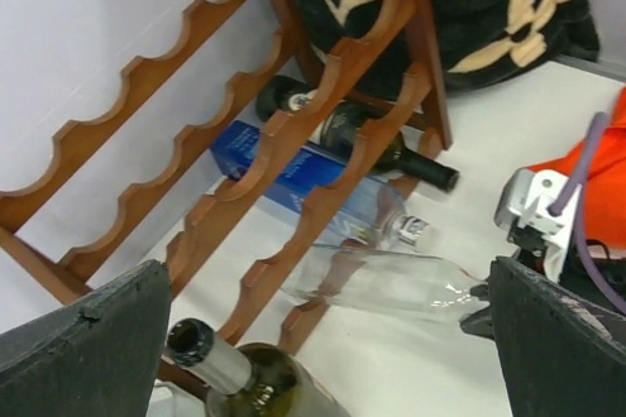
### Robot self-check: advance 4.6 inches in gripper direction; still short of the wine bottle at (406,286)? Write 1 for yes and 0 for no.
1

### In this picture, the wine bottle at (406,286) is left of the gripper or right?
From what I can see, right.

